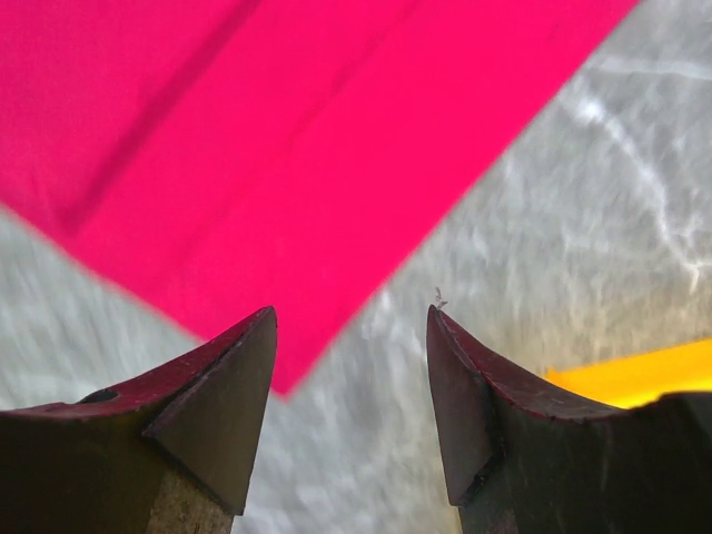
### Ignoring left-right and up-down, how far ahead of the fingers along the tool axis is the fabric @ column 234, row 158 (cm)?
Around 10.8cm forward.

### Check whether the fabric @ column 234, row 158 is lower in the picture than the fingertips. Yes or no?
No.

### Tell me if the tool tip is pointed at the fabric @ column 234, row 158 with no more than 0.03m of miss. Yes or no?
No

